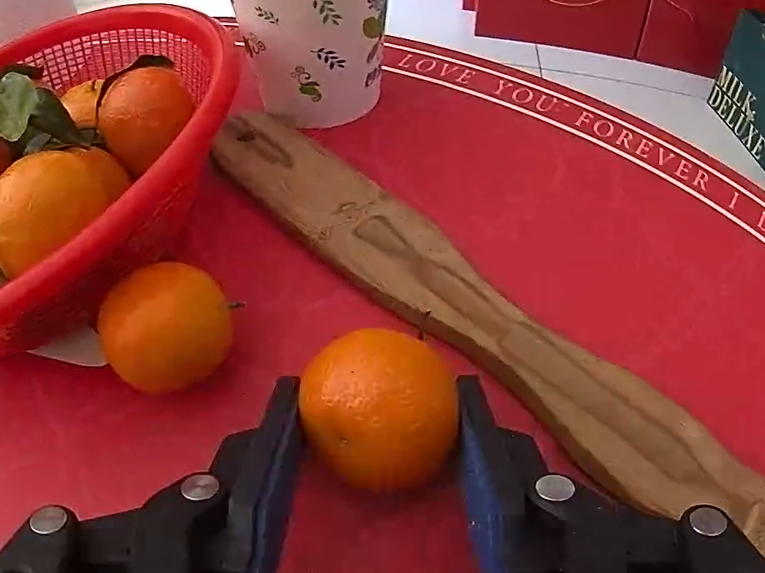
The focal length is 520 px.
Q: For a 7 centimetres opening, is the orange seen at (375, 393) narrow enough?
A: Yes.
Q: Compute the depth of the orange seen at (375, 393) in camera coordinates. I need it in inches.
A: 3.9
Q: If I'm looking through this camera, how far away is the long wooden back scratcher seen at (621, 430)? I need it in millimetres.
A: 111
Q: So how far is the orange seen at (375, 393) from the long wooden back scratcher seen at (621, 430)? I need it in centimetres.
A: 6.3
